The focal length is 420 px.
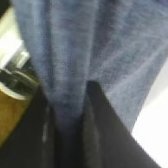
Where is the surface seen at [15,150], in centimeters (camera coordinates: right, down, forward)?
(-1.3, 1.3, 8.6)

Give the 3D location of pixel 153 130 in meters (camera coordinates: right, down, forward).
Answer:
(0.049, 0.032, 0.306)

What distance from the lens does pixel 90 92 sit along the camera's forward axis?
4.34 inches

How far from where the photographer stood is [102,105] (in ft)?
0.34

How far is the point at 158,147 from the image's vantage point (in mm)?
307

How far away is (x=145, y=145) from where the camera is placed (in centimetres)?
31.0

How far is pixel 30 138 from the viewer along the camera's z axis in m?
0.09

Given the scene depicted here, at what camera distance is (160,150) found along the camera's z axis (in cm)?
30.7

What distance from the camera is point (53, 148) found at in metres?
0.09

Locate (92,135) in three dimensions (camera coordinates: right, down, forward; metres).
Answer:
(0.002, 0.011, 0.091)

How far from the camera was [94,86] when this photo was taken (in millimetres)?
115

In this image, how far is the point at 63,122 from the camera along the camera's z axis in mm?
101
